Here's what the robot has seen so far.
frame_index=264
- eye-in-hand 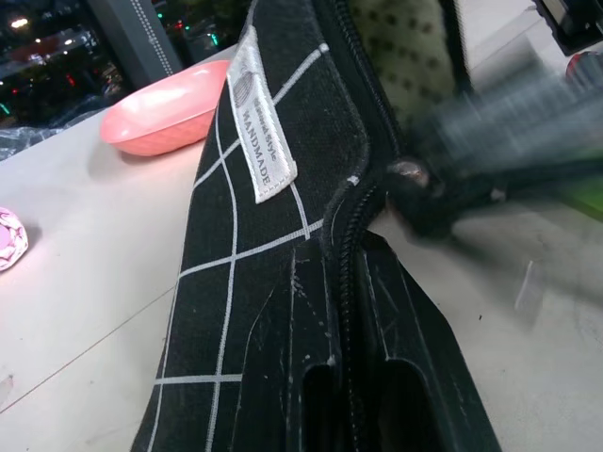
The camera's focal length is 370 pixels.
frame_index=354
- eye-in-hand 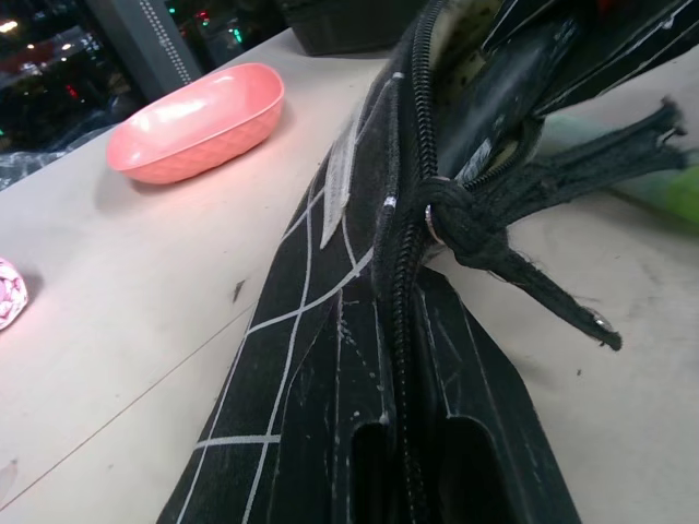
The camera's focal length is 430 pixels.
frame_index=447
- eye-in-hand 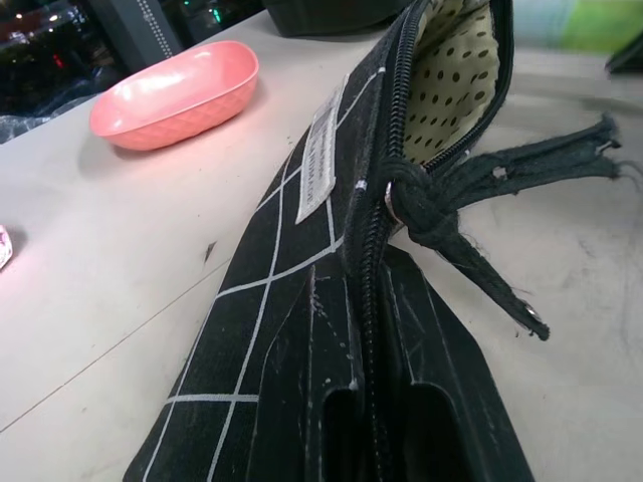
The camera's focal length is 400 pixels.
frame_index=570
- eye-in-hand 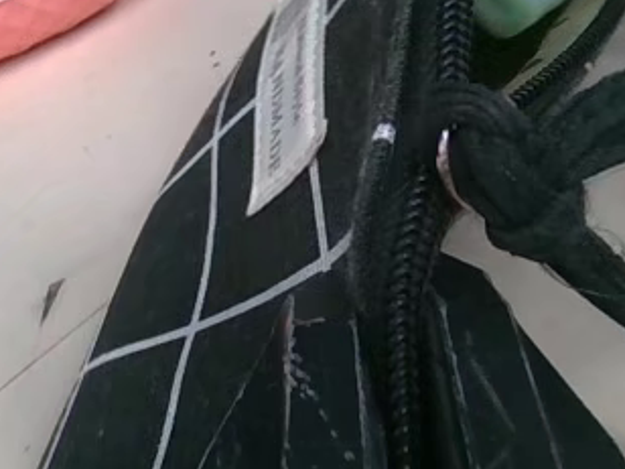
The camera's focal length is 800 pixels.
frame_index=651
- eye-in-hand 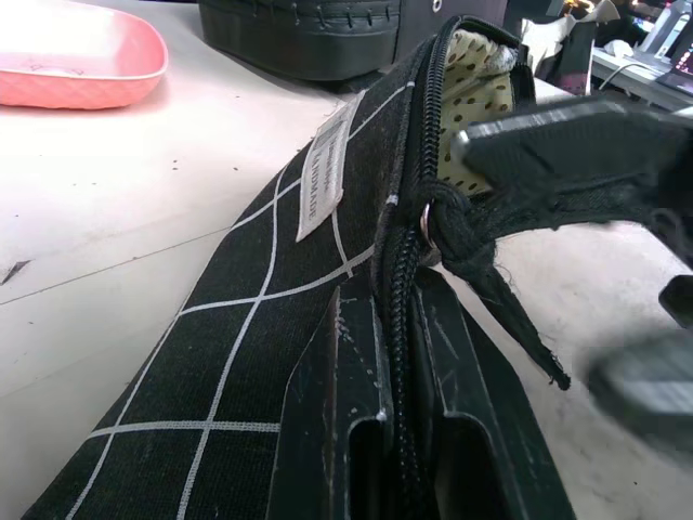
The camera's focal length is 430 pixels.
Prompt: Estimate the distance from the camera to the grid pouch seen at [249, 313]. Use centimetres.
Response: 13.0 centimetres

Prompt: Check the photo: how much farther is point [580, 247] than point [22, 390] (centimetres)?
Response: 15.0 centimetres

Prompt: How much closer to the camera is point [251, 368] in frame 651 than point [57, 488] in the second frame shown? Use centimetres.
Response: 5.5 centimetres

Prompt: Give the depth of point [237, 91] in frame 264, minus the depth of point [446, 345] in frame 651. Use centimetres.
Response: 8.9 centimetres

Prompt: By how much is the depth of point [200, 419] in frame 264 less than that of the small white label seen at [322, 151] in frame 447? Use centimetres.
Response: 2.4 centimetres

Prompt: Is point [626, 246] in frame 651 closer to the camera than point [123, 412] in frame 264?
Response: no

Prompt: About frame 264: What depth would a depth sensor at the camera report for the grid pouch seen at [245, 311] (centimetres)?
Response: 12.2 centimetres

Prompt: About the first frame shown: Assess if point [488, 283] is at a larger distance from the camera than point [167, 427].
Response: yes

